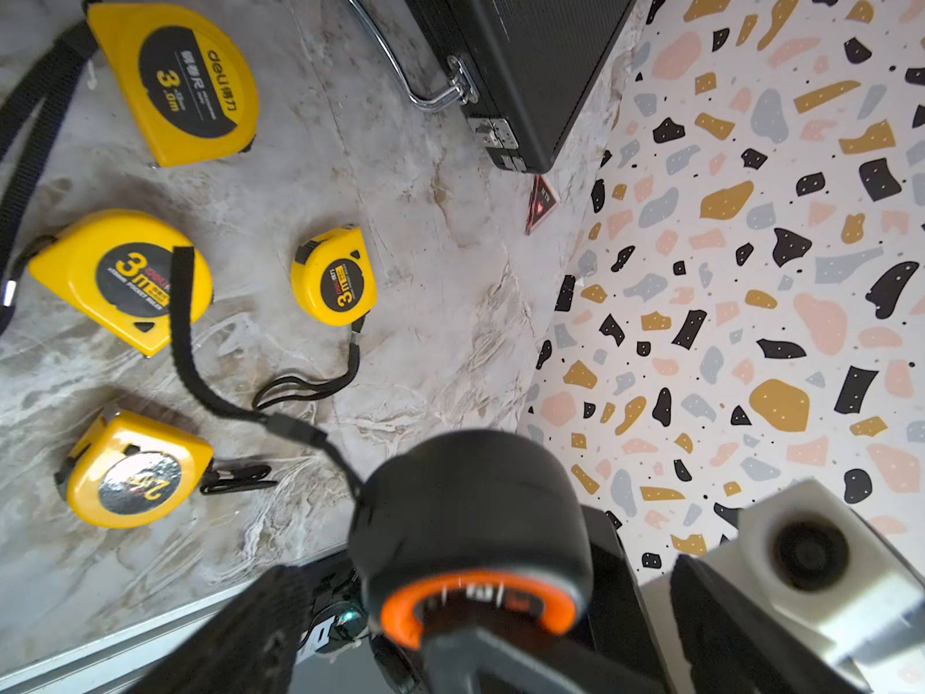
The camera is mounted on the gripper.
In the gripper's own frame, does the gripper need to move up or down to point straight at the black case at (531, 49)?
up
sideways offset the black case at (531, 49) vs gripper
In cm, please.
3.0 right
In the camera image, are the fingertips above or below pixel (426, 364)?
below
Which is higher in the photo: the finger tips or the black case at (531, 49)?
the black case at (531, 49)
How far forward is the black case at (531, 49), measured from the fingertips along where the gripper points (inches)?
10.8
